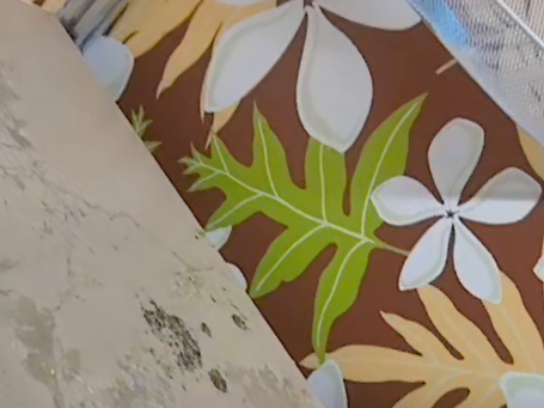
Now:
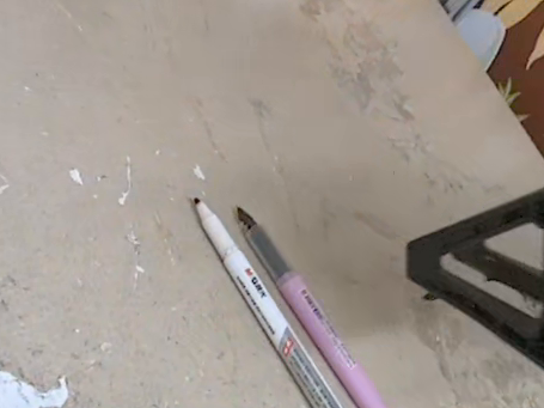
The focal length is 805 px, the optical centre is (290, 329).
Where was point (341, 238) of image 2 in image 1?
out of view
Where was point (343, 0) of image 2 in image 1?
out of view
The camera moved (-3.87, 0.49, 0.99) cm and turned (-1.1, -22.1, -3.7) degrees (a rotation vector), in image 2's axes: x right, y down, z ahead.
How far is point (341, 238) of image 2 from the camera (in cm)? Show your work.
Match in image 1: out of view, so can't triangulate
Estimated depth ≈ 44.3 cm
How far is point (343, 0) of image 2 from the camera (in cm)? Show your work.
Match in image 1: out of view, so can't triangulate
Estimated depth ≈ 62.2 cm
